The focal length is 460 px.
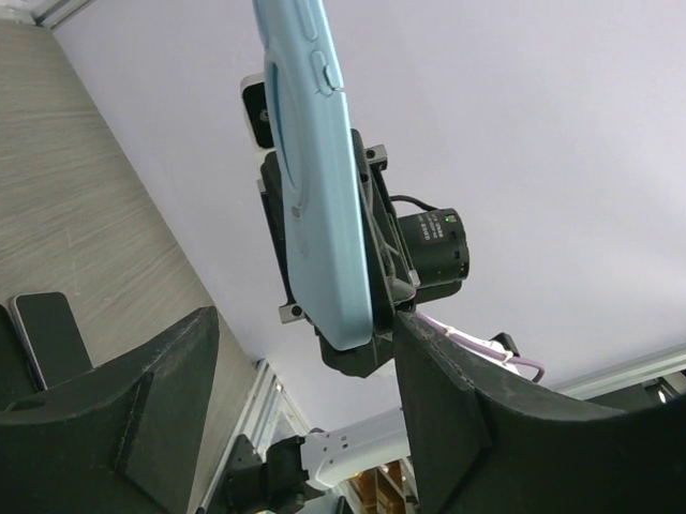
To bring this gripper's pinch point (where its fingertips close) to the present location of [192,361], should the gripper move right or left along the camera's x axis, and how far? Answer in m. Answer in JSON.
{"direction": "left", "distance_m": 0.023}

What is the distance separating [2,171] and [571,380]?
3.277 ft

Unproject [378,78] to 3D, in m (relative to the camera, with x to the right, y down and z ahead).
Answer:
(0.057, -0.291, 0.759)

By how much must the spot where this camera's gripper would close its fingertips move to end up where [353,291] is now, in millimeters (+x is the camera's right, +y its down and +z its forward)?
(16, -8, -2)

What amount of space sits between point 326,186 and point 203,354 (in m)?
0.059

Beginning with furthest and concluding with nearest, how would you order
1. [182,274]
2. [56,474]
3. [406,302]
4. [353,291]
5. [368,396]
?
1. [368,396]
2. [182,274]
3. [406,302]
4. [353,291]
5. [56,474]

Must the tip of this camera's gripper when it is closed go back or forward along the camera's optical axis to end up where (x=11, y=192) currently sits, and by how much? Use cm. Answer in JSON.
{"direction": "forward", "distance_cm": 37.7}

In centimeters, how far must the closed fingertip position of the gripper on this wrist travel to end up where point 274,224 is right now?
12.7

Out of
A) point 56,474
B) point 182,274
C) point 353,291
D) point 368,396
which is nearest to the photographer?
point 56,474

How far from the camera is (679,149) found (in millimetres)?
770

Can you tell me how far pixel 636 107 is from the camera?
0.753 m

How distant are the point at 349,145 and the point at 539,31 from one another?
733 millimetres

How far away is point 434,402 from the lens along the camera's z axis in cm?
9.5

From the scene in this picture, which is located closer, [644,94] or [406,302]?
[406,302]

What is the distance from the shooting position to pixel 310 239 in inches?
6.07

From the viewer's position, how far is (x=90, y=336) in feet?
1.813

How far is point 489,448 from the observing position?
6.8cm

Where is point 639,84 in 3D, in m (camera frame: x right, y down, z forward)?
(0.457, -0.268, 0.742)

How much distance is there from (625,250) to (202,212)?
0.756 metres

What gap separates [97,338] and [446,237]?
0.459 m

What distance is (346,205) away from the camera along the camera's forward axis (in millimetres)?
138

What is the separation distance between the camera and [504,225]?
0.828 m

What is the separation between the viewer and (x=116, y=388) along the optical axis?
0.078 metres

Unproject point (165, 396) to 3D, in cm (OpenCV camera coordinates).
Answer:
(-3.6, 2.8, 9.1)

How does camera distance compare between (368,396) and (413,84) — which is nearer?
(413,84)

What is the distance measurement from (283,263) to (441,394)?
0.594 ft

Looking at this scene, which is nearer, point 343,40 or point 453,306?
point 343,40
